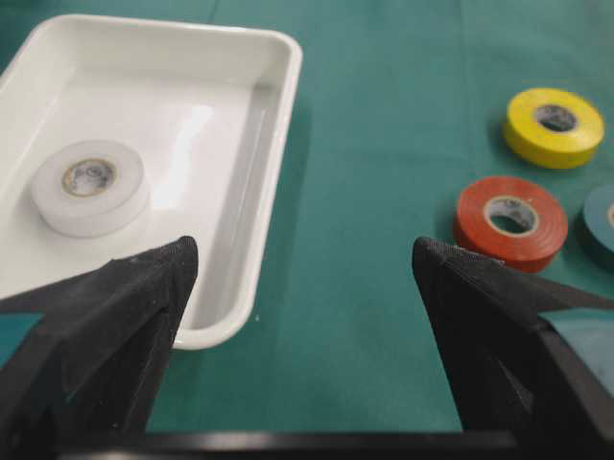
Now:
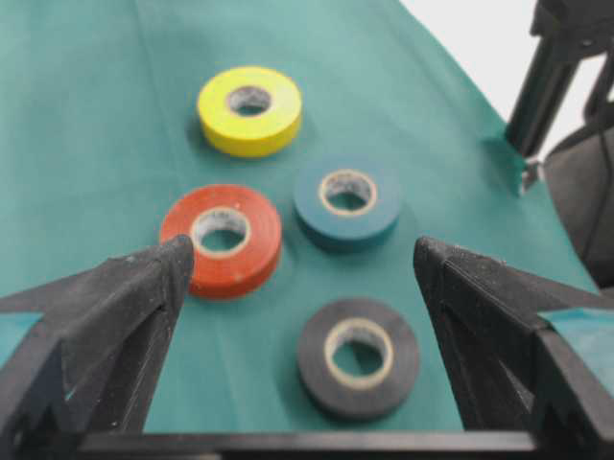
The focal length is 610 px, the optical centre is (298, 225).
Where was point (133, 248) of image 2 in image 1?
[425, 208]
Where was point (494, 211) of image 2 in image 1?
out of view
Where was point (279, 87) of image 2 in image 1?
[585, 115]
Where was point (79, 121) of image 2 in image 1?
[397, 95]
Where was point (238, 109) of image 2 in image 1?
[542, 122]
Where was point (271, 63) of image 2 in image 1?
[576, 94]
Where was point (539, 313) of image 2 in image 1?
on the gripper
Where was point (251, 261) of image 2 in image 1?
[534, 248]
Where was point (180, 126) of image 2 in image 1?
[483, 123]
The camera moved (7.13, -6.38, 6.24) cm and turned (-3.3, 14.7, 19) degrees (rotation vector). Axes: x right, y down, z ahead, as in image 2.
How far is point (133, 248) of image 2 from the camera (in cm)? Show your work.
In image 1: (425, 208)
Lens distortion: small
Without the rotation = (425, 208) rotated by (3.3, -14.7, -19) degrees = (252, 159)
Shift in x = 252 - 133 = 119 px
Pixels from centre = 252 - 298 = -46 px
Depth = (focal length * move right - pixels from centre * move ahead) / shift = (610 * 7.13 - (-46) * 6.24) / 119 = (4349.3 - (-287.04)) / 119 = 4636.34 / 119 = 39.0 cm
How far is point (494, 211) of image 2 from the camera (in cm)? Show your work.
In image 1: out of view, so can't triangulate
Estimated depth: about 41.3 cm
